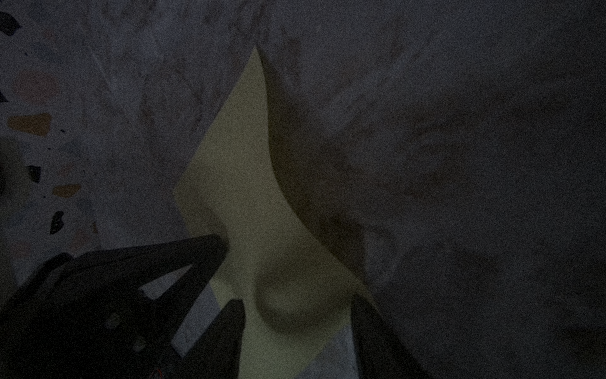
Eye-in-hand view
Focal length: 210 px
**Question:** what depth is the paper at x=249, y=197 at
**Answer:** Somewhere near 12.8 cm.

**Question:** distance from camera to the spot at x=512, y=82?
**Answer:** Depth: 5.7 cm.

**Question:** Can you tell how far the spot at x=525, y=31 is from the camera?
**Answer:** That's 5.4 cm.

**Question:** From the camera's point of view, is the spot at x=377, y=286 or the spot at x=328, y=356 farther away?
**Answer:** The more distant is the spot at x=328, y=356.

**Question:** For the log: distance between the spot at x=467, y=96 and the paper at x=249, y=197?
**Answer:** My estimate is 10.8 cm.

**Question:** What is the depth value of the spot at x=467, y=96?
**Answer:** Close to 6.2 cm.

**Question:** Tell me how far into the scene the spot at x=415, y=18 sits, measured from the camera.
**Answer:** That's 6.7 cm.

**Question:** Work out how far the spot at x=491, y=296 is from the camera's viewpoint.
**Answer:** 6.7 cm from the camera.

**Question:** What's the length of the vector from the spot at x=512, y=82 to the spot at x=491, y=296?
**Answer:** Somewhere around 5.9 cm.

